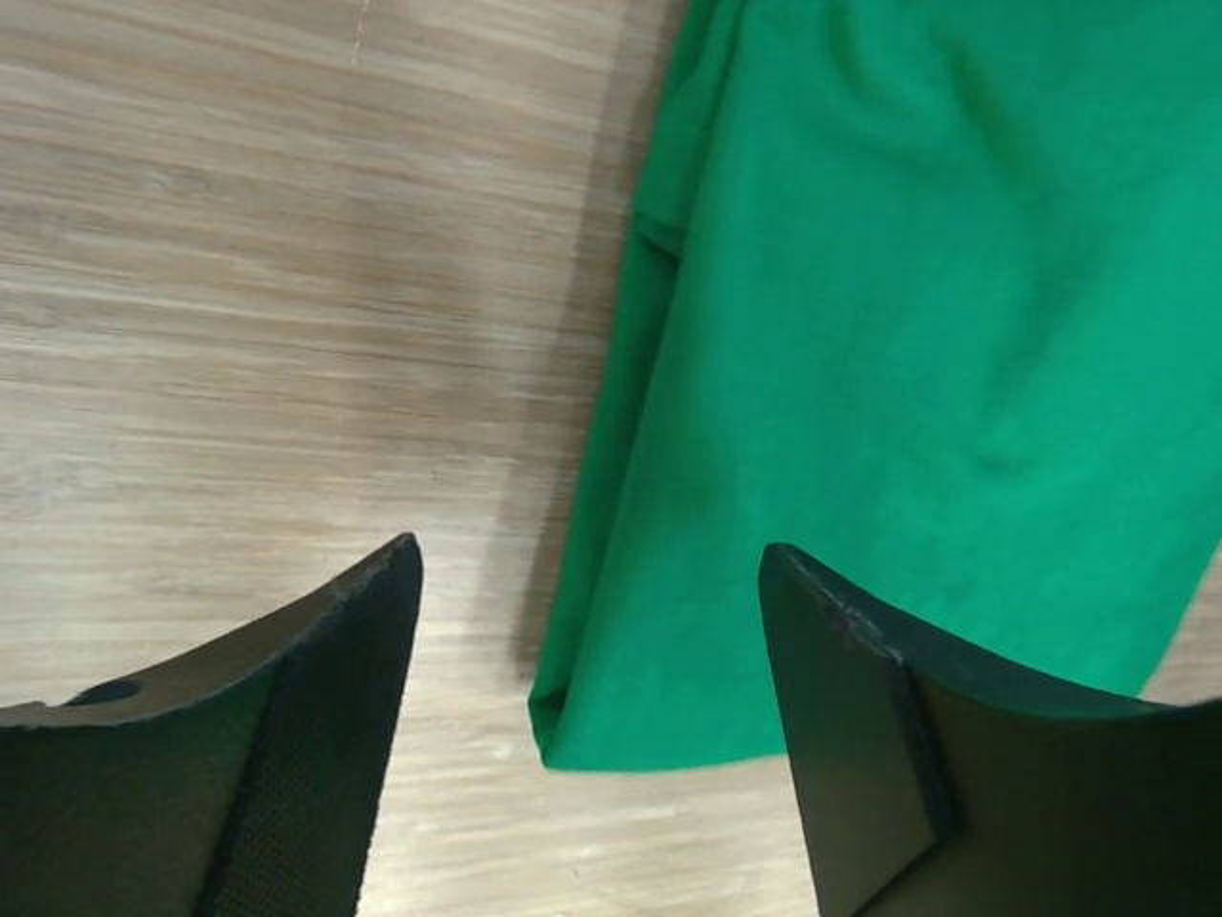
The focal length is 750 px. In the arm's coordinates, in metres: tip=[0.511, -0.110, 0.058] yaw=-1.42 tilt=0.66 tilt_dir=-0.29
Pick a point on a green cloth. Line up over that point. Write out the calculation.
Green cloth: pixel (919, 342)
Going straight down, the gripper lands at: (545, 492)
Offset right in the image: about 0.089 m
Offset up in the image: about 0.037 m
Image right, in the arm's axes = (cos(yaw), sin(yaw)) = (cos(-1.42), sin(-1.42)) = (0.150, -0.989)
Image up, in the arm's axes = (-sin(yaw), cos(yaw)) = (0.989, 0.150)
Move = offset right * image right + offset up * image up = 0.089 * (0.150, -0.989) + 0.037 * (0.989, 0.150) = (0.050, -0.082) m
Target = tip + move = (0.511, -0.110) + (0.050, -0.082) = (0.561, -0.192) m
Length of the move = sqrt(0.050^2 + (-0.082)^2) = 0.096 m
Lined up to begin with (within 0.02 m)? 0.096 >= 0.02, so no
